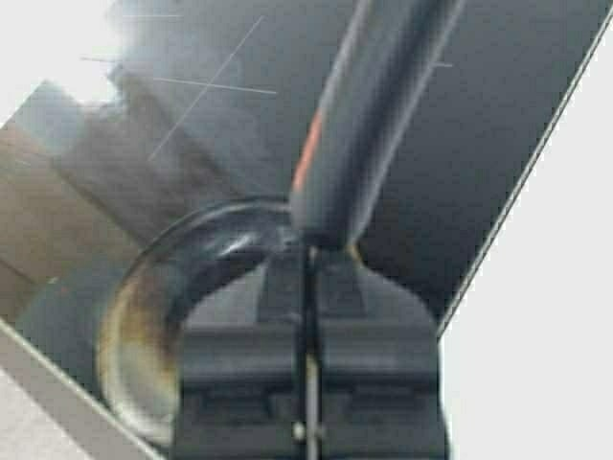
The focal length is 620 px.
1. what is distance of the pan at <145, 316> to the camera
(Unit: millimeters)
481 mm.
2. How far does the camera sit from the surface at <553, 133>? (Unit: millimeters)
452 mm.
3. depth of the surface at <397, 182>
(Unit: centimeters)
48.5 cm.
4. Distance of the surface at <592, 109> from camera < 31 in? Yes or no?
Yes.
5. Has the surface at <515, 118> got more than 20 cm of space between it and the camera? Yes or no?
Yes.
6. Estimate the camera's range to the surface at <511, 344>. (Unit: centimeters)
38.0 cm.
